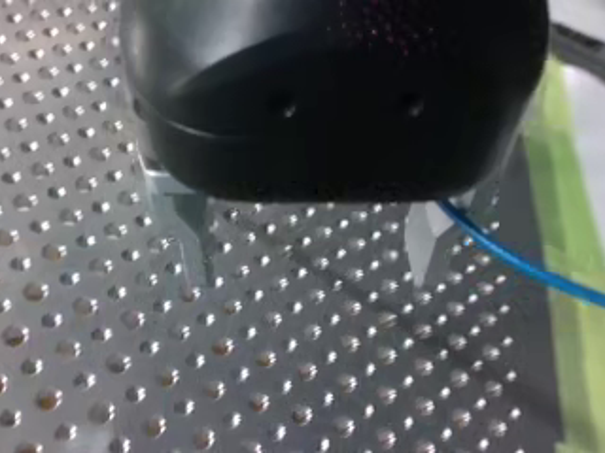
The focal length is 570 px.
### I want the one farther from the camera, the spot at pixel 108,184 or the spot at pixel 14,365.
the spot at pixel 108,184

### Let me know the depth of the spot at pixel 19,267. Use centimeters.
23.5 centimetres

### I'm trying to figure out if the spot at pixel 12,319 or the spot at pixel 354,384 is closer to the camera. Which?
the spot at pixel 12,319

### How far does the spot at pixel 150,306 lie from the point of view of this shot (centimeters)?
24.5 centimetres

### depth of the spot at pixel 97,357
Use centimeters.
22.4 centimetres

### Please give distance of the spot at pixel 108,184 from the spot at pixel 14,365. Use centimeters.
9.6 centimetres

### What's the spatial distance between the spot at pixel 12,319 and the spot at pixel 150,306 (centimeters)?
5.4 centimetres

